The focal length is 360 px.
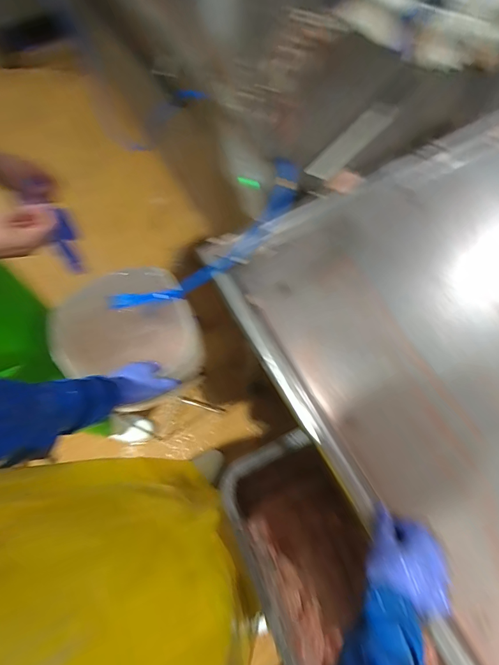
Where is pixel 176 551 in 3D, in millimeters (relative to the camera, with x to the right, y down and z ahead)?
(-81, 243, 405)

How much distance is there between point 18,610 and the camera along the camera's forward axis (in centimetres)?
21.2

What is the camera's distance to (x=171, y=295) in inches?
32.24

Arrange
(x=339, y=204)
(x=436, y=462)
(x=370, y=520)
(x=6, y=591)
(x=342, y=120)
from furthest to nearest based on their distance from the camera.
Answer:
(x=339, y=204)
(x=342, y=120)
(x=436, y=462)
(x=370, y=520)
(x=6, y=591)

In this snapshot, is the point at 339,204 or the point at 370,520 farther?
the point at 339,204

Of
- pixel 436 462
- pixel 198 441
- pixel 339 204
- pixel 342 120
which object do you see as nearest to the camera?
pixel 436 462

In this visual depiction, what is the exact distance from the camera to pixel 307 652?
2.226ft

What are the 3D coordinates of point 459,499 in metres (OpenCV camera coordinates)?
(0.370, 0.295, 0.647)

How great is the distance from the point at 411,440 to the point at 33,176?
2.765ft

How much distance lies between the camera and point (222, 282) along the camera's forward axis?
2.485 feet

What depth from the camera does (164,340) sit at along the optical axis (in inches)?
32.96

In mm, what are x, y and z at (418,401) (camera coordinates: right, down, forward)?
(331, 137, 718)

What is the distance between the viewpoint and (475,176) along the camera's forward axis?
0.957m

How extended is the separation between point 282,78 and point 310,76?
0.223 ft

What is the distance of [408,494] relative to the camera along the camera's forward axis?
65.0 centimetres

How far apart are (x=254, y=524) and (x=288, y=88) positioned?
0.819 meters

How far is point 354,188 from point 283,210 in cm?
20.2

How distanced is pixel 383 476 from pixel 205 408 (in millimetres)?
923

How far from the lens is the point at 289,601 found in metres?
0.725

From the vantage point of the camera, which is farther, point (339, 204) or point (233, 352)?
point (233, 352)

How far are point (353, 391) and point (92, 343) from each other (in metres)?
0.594

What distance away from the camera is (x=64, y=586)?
24.7cm

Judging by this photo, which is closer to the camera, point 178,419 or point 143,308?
point 143,308
